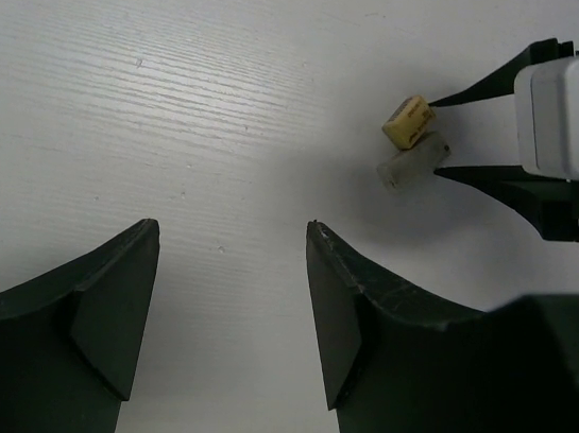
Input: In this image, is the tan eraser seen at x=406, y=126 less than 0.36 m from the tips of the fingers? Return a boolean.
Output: True
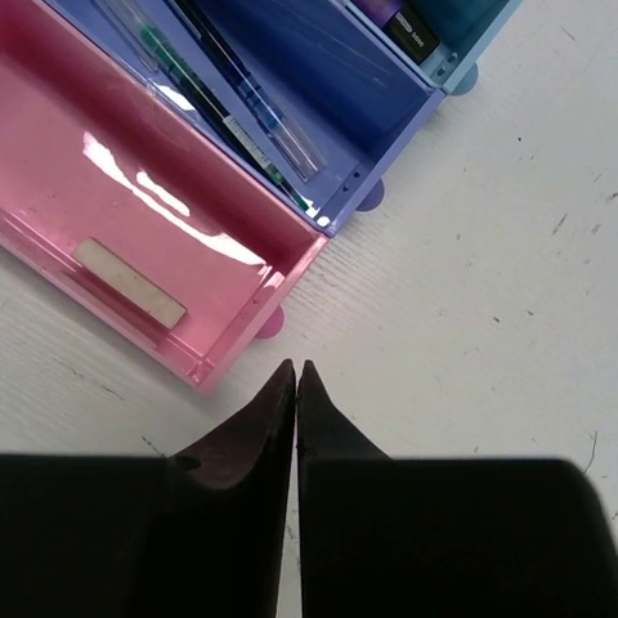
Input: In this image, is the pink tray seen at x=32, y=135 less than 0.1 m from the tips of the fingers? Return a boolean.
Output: False
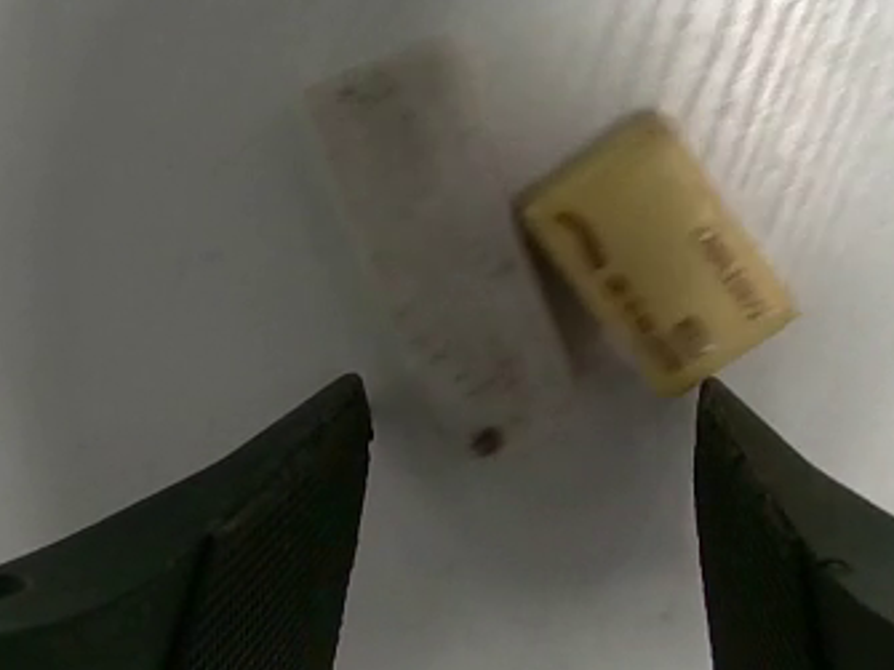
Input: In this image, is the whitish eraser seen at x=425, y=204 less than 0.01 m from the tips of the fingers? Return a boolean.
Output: False
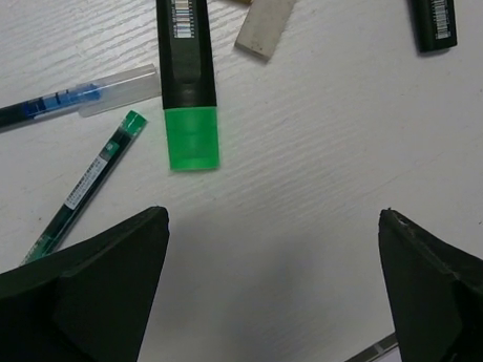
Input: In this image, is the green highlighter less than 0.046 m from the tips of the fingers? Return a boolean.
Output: False
